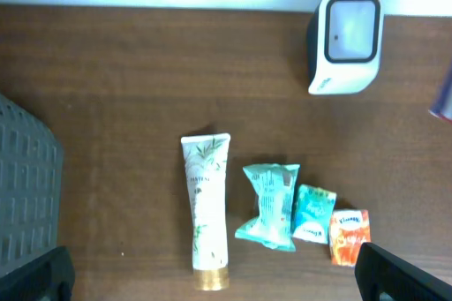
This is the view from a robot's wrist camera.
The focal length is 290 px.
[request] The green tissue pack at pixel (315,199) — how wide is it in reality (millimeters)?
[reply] 49 mm
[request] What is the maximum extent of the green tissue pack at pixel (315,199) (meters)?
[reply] 0.075 m
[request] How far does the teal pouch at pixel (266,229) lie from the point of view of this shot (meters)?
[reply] 0.384 m
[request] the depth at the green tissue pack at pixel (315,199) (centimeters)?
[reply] 40.4 cm
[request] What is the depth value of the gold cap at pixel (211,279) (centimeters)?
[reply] 37.7 cm
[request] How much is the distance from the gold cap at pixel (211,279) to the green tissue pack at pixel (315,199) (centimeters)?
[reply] 18.1 cm
